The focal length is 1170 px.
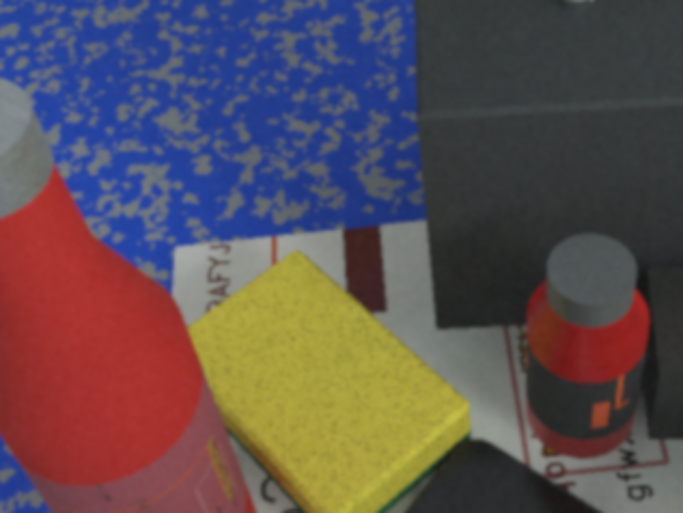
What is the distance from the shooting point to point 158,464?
344mm

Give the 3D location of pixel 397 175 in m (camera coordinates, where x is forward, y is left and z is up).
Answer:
(0.552, -0.027, 0.038)

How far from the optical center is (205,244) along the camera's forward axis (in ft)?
1.768

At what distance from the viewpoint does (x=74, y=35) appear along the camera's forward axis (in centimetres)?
64.0

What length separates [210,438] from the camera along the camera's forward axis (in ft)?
1.199

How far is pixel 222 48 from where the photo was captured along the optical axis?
62.0cm

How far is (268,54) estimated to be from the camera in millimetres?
613

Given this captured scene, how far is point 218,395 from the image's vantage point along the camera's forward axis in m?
0.458

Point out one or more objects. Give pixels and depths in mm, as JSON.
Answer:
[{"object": "sponge", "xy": [326, 397], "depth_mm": 452}, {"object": "bottle", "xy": [87, 367], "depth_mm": 310}]

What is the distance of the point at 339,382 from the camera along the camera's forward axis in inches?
17.92

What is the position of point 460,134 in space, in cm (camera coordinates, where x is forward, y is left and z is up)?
(39.9, -4.1, 4.2)
